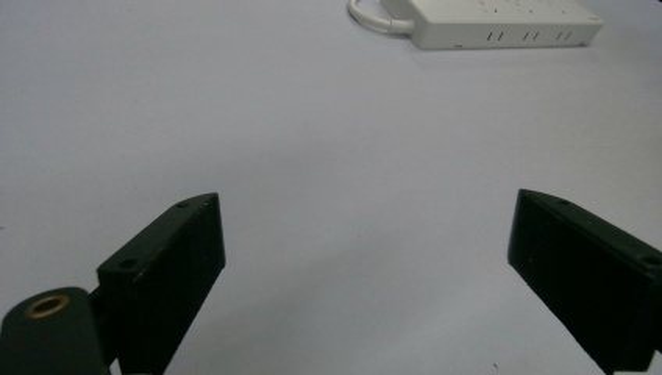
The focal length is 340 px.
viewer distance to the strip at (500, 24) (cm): 29.8
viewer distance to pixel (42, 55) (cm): 21.0
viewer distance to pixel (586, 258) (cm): 7.1
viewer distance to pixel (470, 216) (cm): 18.7
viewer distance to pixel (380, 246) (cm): 16.7
